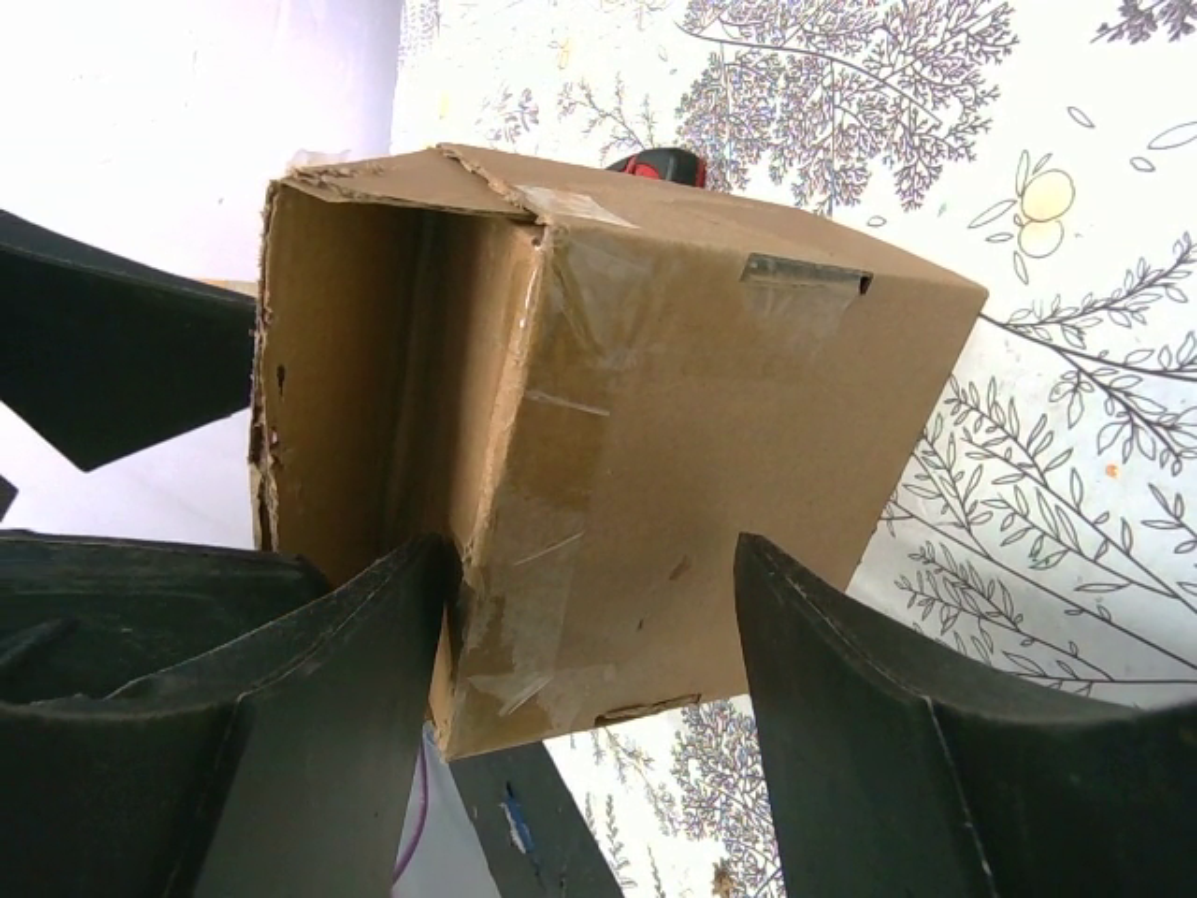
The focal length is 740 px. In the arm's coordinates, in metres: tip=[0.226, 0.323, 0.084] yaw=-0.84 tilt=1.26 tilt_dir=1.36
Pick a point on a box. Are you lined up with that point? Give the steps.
Box: pixel (584, 373)
Where the gripper would land if lowered straight down: (848, 536)
Gap right in the picture ≈ 0.035 m, ignoring height (the point only appears left of the landing spot because of the viewpoint)
Gap up in the picture ≈ 0.032 m
Picture right, in the arm's axes = (cos(yaw), sin(yaw)) = (cos(-0.84), sin(-0.84)) = (0.667, -0.745)
Picture up, in the arm's axes = (-sin(yaw), cos(yaw)) = (0.745, 0.667)
Move = gap right · picture right + gap up · picture up = 0.035 · (0.667, -0.745) + 0.032 · (0.745, 0.667) = (0.047, -0.005) m
Goal = tip + move = (0.226, 0.323) + (0.047, -0.005) = (0.273, 0.318) m
Length of the move = √(0.047² + (-0.005)²) = 0.047 m
Lined up (within 0.02 m)? 0.047 ≥ 0.02, so no
